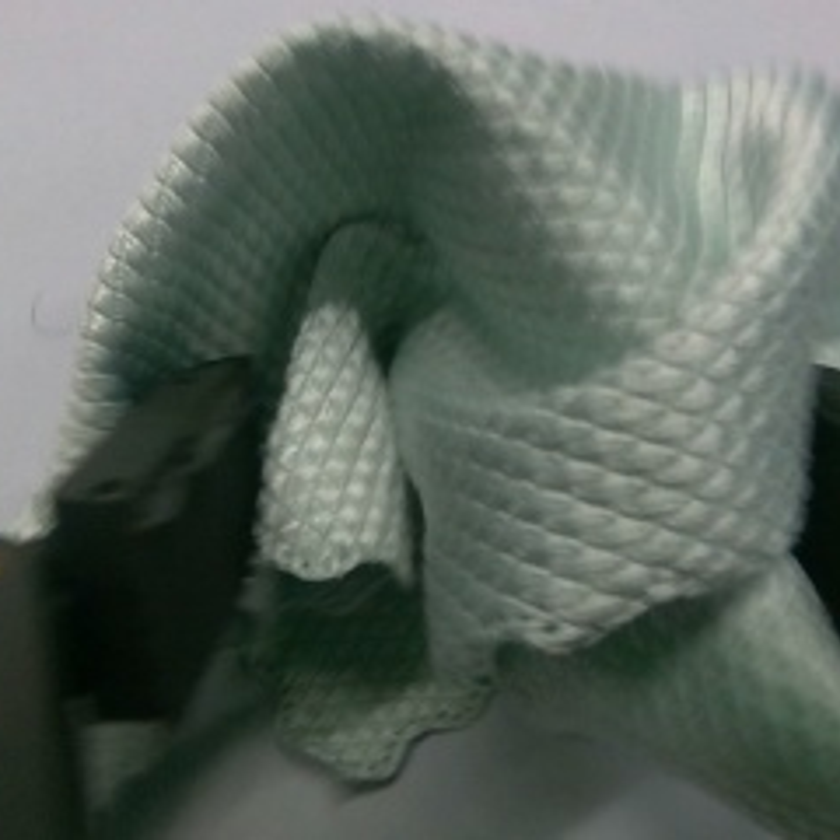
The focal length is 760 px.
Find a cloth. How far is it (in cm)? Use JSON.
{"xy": [540, 260], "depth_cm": 7.3}
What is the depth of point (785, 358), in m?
0.070
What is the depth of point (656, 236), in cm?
7.1
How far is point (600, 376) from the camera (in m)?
0.068
